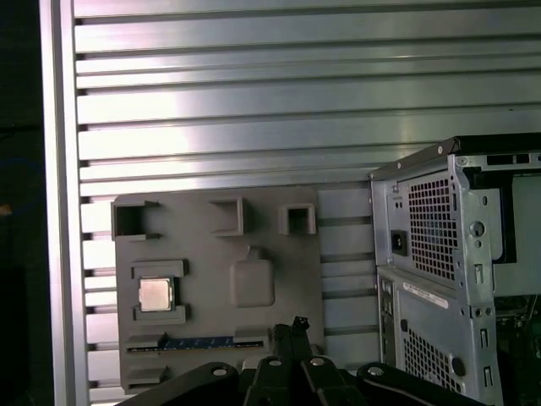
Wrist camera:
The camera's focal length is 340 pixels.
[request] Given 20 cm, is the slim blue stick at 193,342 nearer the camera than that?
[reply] nope
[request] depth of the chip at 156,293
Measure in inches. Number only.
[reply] 13.5
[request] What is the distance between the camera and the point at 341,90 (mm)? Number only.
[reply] 375
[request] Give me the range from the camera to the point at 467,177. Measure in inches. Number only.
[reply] 8.0
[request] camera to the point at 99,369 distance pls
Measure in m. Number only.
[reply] 0.360
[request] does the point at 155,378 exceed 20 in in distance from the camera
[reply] nope
